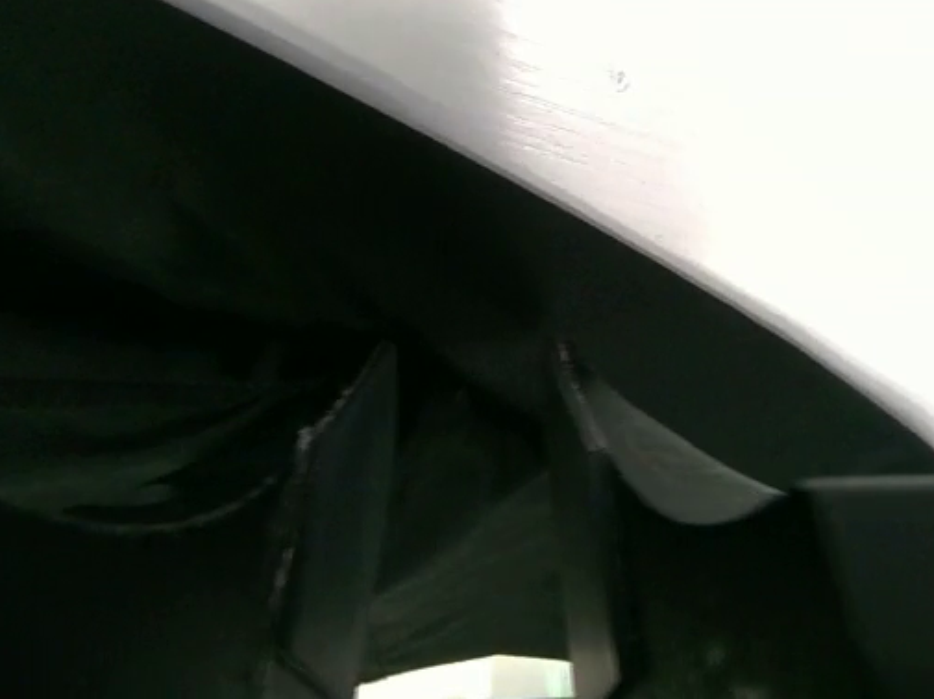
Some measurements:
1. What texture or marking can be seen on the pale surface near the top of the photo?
Fine streaks, like brush marks or grain
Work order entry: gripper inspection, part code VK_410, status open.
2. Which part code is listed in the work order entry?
VK_410
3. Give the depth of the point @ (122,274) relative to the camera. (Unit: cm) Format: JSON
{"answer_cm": 13.4}
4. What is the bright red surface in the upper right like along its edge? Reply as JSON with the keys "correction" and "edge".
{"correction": "the surface is white, not red", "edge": "straight and slanting down to the right"}
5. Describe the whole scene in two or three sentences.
A pale, brightly lit surface with a straight slanting edge fills the upper right, and dark, folded material that looks like fabric fills much of the rest. Two dark gripper fingers reach up from the bottom, with a small bright patch between them at the lower edge. The view is dim and blurry in the dark areas.
